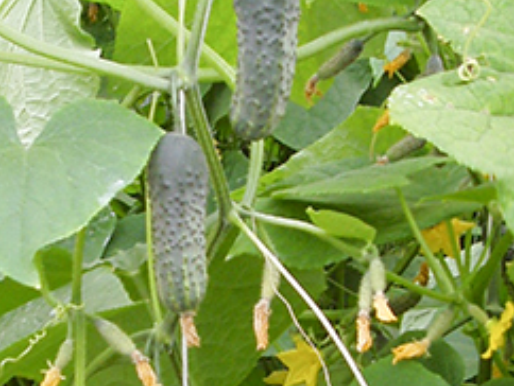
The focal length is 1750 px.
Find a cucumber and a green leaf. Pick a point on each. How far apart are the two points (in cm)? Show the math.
Cucumber: at (179, 221), depth: about 91.5 cm
Green leaf: at (11, 172), depth: about 92.3 cm
Difference across the image: about 9.3 cm
Depth difference = 92.3 - 91.5 = 0.8 cm
Total distance = sqrt(difference across the image^2 + depth difference^2) = sqrt(9.3^2 + 0.8^2) = 9.3 cm
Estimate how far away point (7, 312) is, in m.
1.19
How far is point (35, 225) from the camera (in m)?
0.89
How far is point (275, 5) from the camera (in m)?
0.93
